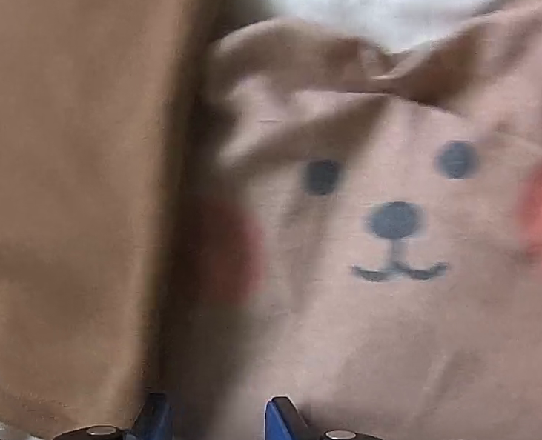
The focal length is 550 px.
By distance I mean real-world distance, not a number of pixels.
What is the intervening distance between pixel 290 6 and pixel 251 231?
0.070m

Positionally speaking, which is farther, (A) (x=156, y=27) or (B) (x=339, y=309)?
(A) (x=156, y=27)

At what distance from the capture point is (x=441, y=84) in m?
0.141

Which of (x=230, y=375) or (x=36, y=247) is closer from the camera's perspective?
(x=230, y=375)

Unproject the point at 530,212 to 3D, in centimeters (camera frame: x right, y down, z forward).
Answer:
(6.5, -0.3, 12.7)

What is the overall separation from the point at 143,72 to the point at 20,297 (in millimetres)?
97

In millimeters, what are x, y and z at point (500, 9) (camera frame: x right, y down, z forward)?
(61, -57, 130)

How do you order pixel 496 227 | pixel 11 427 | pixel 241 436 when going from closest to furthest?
pixel 496 227 → pixel 241 436 → pixel 11 427

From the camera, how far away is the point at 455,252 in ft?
0.443

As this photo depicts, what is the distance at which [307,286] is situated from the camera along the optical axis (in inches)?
6.02

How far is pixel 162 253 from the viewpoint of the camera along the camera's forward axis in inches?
6.38

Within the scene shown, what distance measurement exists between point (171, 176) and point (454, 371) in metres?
0.098

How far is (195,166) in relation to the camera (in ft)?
0.545

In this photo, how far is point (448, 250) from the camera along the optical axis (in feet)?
0.446

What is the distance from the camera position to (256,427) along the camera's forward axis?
0.509 ft

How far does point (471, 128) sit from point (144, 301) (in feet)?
0.346

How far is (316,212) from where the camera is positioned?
154 mm

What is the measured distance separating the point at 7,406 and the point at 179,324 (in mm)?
84

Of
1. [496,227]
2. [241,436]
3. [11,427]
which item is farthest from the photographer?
[11,427]

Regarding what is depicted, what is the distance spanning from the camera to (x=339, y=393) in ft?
0.479

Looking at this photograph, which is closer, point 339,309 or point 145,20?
point 339,309

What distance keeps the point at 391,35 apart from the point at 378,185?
44mm

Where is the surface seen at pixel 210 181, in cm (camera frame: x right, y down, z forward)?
(-1.8, -1.2, 16.5)
